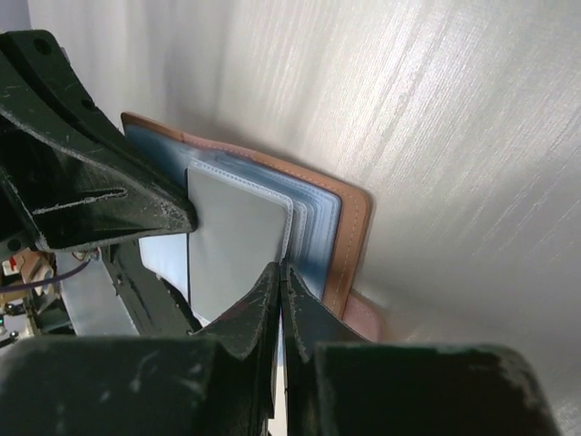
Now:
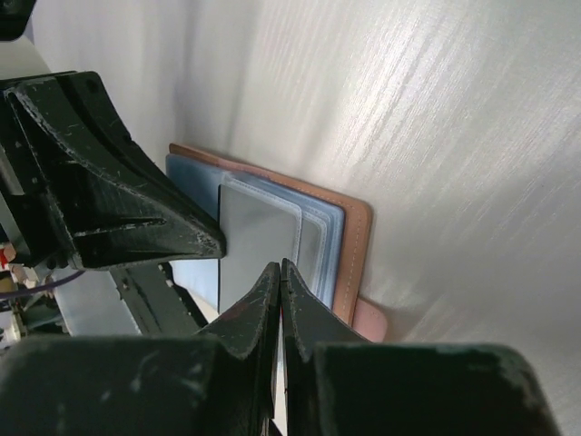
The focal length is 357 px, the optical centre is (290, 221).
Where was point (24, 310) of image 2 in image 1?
[37, 313]
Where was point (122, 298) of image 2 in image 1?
[118, 294]
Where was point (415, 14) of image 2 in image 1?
out of view
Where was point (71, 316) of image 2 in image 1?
[76, 316]
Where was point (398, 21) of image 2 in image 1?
out of view
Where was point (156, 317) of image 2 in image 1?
[148, 311]
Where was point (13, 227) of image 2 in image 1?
out of view
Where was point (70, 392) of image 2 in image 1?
on the gripper
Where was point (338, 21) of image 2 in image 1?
out of view
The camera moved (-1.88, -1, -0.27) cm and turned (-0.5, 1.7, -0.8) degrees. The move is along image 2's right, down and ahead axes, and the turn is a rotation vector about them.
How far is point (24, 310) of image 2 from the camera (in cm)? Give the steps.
In image 1: (37, 313)
Lens distortion: small
Corrected for the turn = (37, 313) rotated by (0.5, -1.7, 0.8) degrees = (20, 308)
Shift in x = 20 − 24 = -4 px, too small to triangulate
Depth by eye ≈ 258.2 cm
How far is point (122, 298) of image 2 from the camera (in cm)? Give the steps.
In image 1: (118, 294)
Lens distortion: small
Corrected for the turn = (118, 294) rotated by (0.5, -1.7, 0.8) degrees = (104, 289)
Shift in x = 104 − 122 = -18 px
Pixels from centre = 104 − 290 = -186 px
Depth = (focal length × move right − pixels from centre × move ahead) ÷ shift = (357 × (-1.88) − (-186) × (-0.27)) ÷ (-18) = (-671.16 − 50.22) ÷ (-18) = -721.38 ÷ (-18) = 40.1 cm
